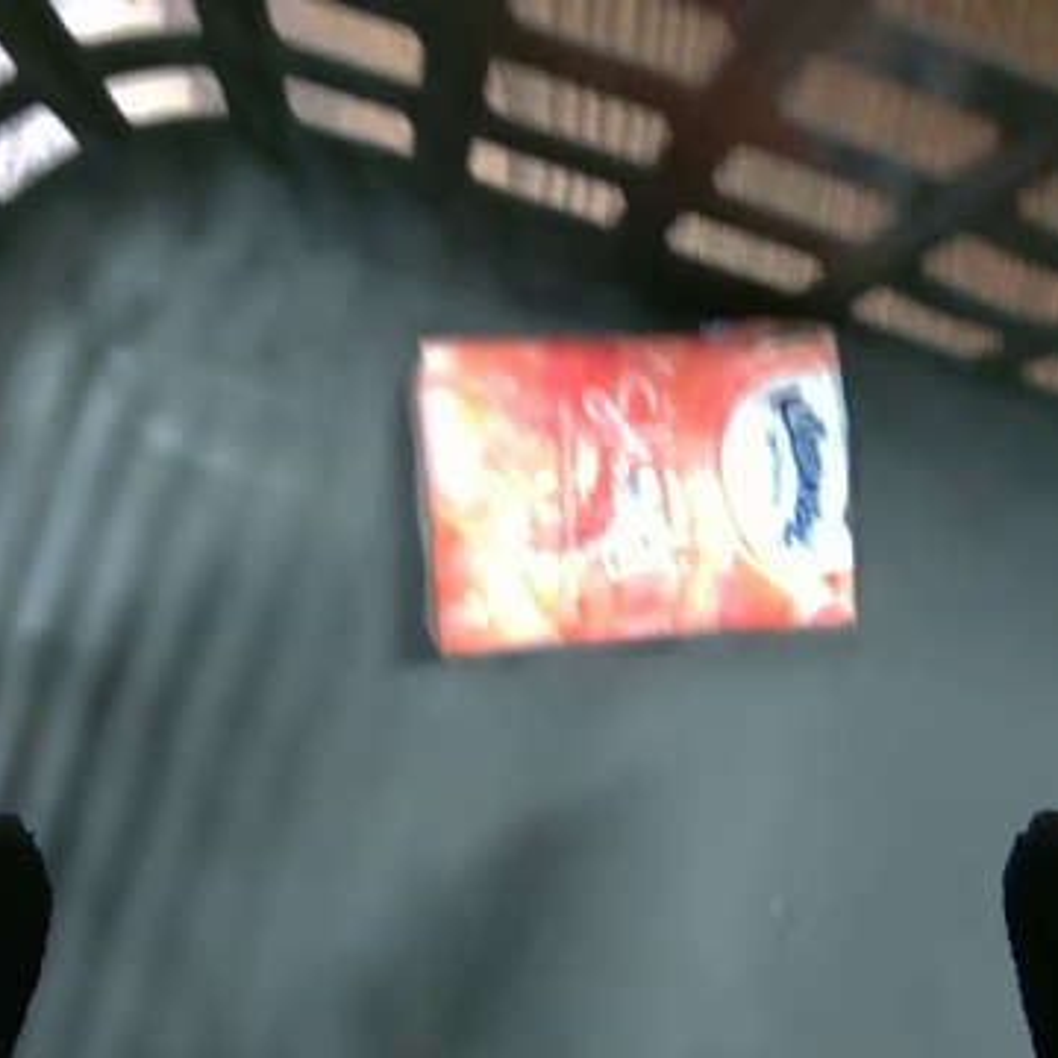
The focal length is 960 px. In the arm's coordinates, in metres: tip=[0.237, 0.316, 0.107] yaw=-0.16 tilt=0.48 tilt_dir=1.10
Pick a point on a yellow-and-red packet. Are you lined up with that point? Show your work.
Yellow-and-red packet: at (636, 456)
Going straight down, the gripper lands at: (458, 704)
Error right in the picture ~ 0.027 m
Error up in the picture ~ 0.046 m
Picture right, in the arm's axes = (cos(yaw), sin(yaw)) = (cos(-0.16), sin(-0.16)) = (0.987, -0.159)
Picture up, in the arm's axes = (-sin(yaw), cos(yaw)) = (0.159, 0.987)
Move = error right * picture right + error up * picture up = 0.027 * (0.987, -0.159) + 0.046 * (0.159, 0.987) = (0.034, 0.041) m
New position = tip + move = (0.237, 0.316) + (0.034, 0.041) = (0.271, 0.357) m
Length of the move = sqrt(0.034**2 + 0.041**2) = 0.053 m
Lined up (within 0.02 m)? 0.053 >= 0.02, so no
